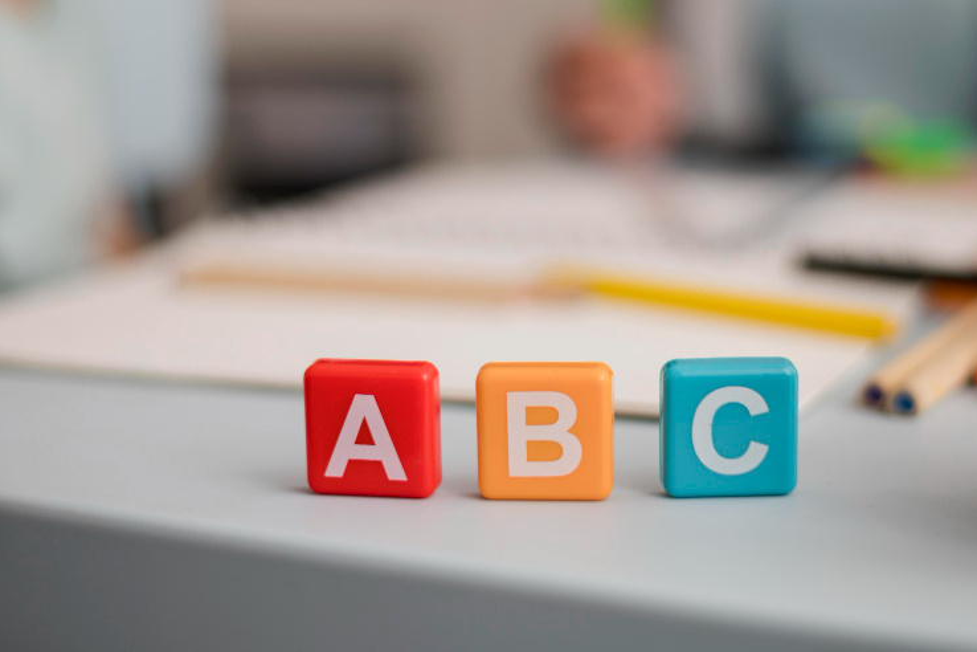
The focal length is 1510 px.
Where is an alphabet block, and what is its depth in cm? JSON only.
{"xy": [728, 427], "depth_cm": 30.6}
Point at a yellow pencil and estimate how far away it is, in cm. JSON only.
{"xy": [743, 305], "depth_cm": 43.5}
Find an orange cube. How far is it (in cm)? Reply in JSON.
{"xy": [544, 430], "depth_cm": 30.4}
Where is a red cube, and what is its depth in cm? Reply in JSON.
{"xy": [372, 428], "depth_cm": 30.5}
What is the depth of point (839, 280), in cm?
49.5
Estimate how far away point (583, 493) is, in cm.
30.7
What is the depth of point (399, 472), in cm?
30.6
